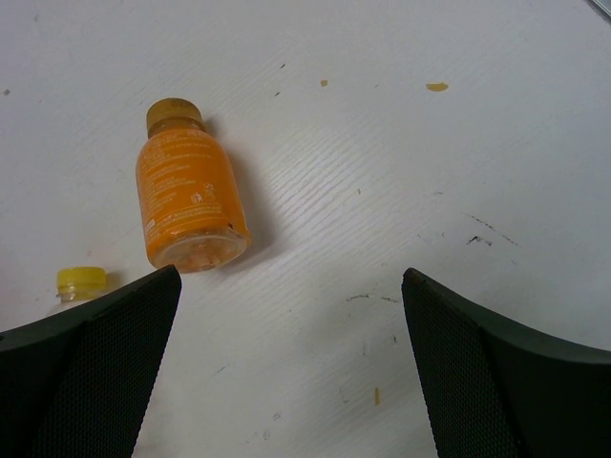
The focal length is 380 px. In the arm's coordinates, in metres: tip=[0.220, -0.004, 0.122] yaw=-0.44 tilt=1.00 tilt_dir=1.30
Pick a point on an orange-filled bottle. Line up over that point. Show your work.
Orange-filled bottle: at (194, 223)
Spot straight below the gripper: (337, 273)
Offset right in the image ~ -0.068 m
Offset up in the image ~ 0.028 m
Image right, in the arm's axes = (cos(yaw), sin(yaw)) = (cos(-0.44), sin(-0.44)) = (0.905, -0.426)
Image up, in the arm's axes = (-sin(yaw), cos(yaw)) = (0.426, 0.905)
Move = offset right * image right + offset up * image up = -0.068 * (0.905, -0.426) + 0.028 * (0.426, 0.905) = (-0.050, 0.054) m
New position = tip + move = (0.220, -0.004) + (-0.050, 0.054) = (0.170, 0.050) m
Distance to move = sqrt((-0.050)**2 + 0.054**2) = 0.074 m
Lined up before the move (within 0.02 m)? 0.074 >= 0.02, so no
